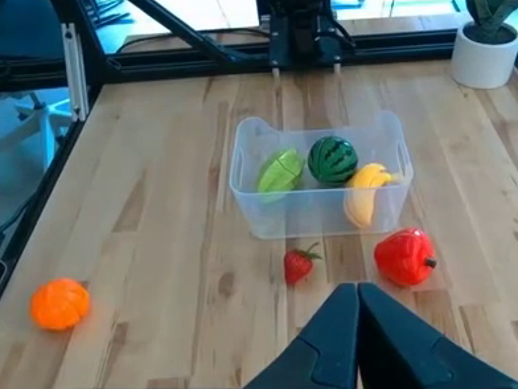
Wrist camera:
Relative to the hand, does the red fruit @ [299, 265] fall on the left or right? Left
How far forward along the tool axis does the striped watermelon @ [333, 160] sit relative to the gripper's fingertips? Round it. 43 cm
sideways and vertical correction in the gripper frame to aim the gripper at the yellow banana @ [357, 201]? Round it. 3 cm right, then 8 cm down
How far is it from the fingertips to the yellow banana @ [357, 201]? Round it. 36 cm
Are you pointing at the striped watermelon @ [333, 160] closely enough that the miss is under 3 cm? No
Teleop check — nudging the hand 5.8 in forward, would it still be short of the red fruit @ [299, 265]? Yes
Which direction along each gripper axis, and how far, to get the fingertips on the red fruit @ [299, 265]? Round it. 3 cm left, then 14 cm down, then 32 cm forward
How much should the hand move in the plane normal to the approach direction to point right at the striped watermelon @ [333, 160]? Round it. 1 cm right, then 5 cm down
